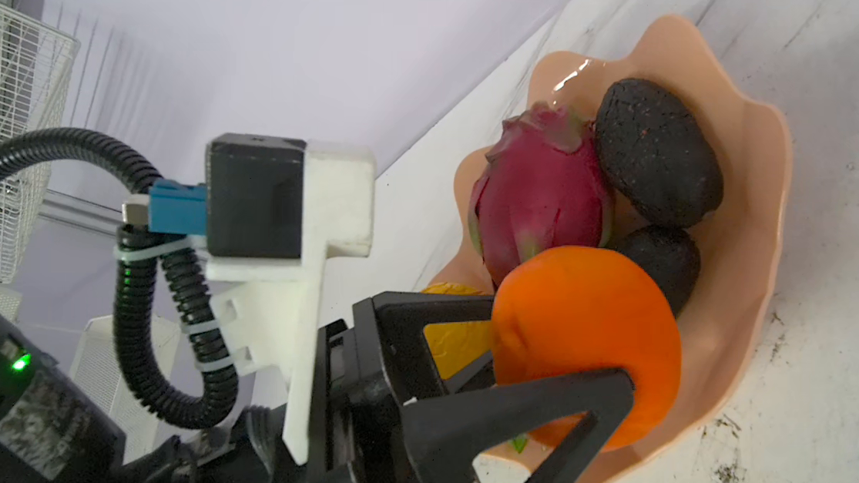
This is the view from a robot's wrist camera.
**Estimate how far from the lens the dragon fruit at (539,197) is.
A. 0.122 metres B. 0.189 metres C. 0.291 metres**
C

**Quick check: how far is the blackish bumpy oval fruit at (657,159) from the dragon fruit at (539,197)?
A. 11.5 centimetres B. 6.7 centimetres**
B

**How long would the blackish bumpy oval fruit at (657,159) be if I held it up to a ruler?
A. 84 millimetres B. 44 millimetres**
A

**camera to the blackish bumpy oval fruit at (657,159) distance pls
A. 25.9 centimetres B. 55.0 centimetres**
A

